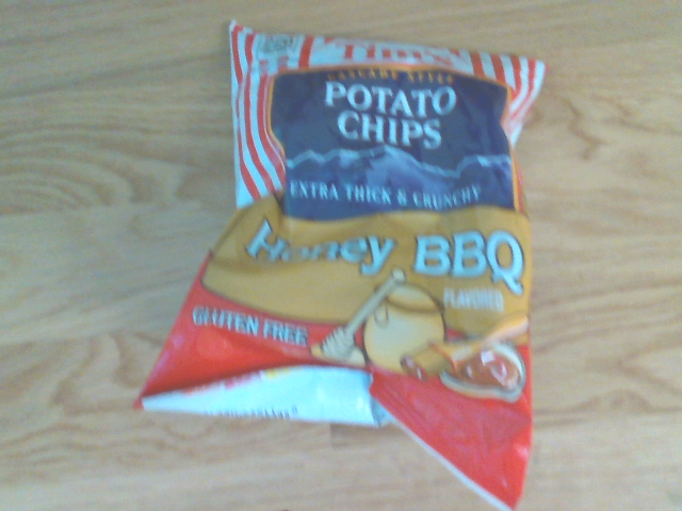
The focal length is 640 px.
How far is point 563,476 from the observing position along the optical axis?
0.846 feet

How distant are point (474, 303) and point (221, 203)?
127mm

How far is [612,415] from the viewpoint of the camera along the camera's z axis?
0.26 meters

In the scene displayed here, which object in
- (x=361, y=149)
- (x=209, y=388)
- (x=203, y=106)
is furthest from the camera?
(x=203, y=106)

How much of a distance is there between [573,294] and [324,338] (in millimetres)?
125

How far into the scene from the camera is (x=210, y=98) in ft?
0.96

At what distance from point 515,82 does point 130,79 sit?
0.17 meters

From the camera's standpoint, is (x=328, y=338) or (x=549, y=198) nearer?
(x=328, y=338)

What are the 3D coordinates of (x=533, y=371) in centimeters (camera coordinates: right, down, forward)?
(7.9, 5.0, 26.7)

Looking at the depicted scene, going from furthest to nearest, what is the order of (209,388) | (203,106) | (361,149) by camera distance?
(203,106) > (361,149) > (209,388)

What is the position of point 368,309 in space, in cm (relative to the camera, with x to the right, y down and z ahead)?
(0.8, 1.9, 20.6)

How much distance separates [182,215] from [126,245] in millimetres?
27

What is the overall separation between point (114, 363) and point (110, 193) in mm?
73

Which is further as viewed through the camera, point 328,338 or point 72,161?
point 72,161

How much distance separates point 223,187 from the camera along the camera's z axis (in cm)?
28.3

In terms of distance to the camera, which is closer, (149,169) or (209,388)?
(209,388)

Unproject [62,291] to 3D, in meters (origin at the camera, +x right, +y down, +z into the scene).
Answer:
(-0.117, 0.017, 0.272)

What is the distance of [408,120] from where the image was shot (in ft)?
0.81

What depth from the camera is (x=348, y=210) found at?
0.23m

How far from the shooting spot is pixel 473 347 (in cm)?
20.0

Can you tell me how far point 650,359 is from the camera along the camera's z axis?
268mm

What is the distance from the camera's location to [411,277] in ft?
0.69

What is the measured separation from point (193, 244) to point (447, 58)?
0.13 meters
